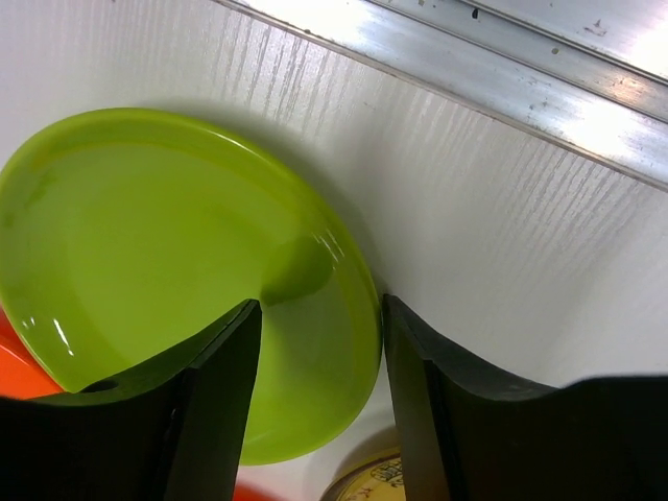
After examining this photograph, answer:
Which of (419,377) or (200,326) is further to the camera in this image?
(200,326)

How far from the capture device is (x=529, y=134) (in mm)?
119

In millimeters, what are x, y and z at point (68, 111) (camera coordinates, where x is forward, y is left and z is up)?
(142, 93, 50)

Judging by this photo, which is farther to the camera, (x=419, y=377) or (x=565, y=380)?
(x=565, y=380)

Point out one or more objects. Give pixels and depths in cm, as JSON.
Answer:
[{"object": "lime green plate", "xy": [158, 240], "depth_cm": 14.8}, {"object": "metal rail", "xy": [470, 73], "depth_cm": 11.5}]

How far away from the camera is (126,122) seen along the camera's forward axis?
0.122 m

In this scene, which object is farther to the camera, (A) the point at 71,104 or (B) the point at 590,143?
(A) the point at 71,104

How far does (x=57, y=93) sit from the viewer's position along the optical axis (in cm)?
14.0

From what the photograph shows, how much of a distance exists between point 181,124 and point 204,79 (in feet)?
0.062

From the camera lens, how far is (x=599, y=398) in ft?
0.105

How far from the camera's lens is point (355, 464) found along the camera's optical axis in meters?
0.179

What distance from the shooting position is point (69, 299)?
167mm

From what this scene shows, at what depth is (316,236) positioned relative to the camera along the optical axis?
133mm

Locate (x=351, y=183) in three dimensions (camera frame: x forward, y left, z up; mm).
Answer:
(134, -5, 23)

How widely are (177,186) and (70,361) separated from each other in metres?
0.101

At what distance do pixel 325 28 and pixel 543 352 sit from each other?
13.1 centimetres

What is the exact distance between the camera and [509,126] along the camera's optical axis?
119 mm

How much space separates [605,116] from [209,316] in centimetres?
14.8
